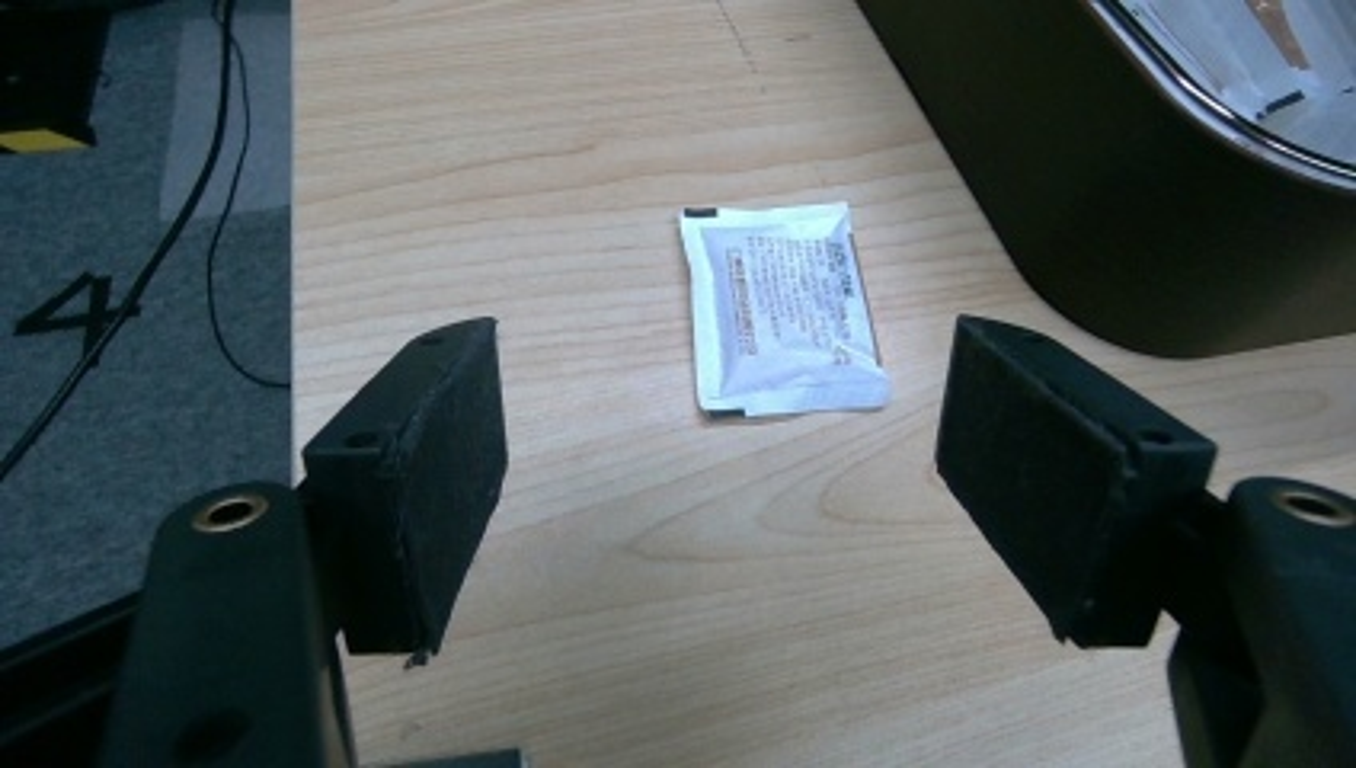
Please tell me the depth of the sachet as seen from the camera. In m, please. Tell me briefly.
The range from the camera to the sachet is 0.188 meters.
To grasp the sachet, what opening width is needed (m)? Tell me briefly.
Side to side, the width of the sachet is about 0.047 meters.
